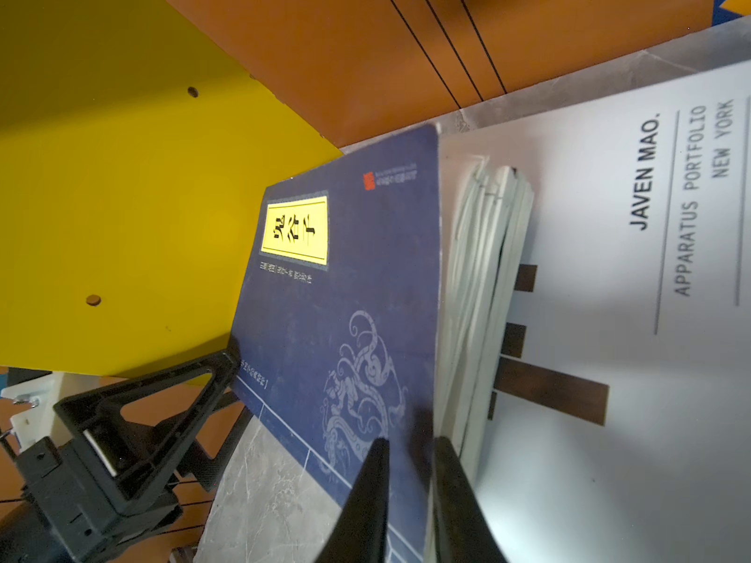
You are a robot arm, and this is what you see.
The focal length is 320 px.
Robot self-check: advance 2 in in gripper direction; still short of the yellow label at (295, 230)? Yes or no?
Yes.
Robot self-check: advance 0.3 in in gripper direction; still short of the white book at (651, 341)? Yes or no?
Yes.
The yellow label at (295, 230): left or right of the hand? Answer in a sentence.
To line up with the yellow label at (295, 230), the gripper must shift left.
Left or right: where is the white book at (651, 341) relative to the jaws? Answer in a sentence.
From the hand's current position, the white book at (651, 341) is to the right.
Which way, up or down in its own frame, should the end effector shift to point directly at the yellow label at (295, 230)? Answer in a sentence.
In the tool frame, the vertical direction toward the yellow label at (295, 230) is up.
